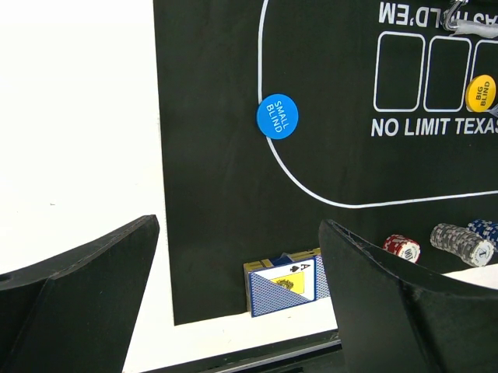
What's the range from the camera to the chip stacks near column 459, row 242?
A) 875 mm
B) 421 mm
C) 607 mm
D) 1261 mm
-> B
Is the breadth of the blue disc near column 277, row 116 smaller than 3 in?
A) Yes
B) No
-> A
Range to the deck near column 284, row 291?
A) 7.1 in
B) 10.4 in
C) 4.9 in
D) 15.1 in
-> D
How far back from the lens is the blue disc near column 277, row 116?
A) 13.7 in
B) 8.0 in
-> A
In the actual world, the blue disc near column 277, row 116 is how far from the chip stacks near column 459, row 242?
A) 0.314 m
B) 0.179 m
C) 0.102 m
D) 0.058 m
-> A
